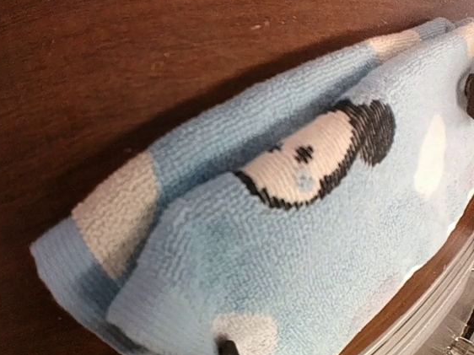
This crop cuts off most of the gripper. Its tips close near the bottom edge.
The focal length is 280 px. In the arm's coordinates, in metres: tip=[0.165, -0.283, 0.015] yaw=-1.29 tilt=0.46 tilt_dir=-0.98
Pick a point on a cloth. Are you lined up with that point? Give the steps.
Cloth: pixel (268, 225)
Going straight down, the gripper lands at: (203, 337)
Offset right in the picture ≈ 0.013 m
Offset up in the picture ≈ 0.050 m
Picture right, in the arm's axes = (cos(yaw), sin(yaw)) = (cos(-1.29), sin(-1.29)) = (0.277, -0.961)
Picture up, in the arm's axes = (-sin(yaw), cos(yaw)) = (0.961, 0.277)
Move = offset right * picture right + offset up * picture up = 0.013 * (0.277, -0.961) + 0.050 * (0.961, 0.277) = (0.052, 0.001) m
New position = tip + move = (0.165, -0.283) + (0.052, 0.001) = (0.217, -0.282) m
Length of the move = sqrt(0.052^2 + 0.001^2) = 0.052 m
Lined up (within 0.02 m)? 0.052 >= 0.02, so no
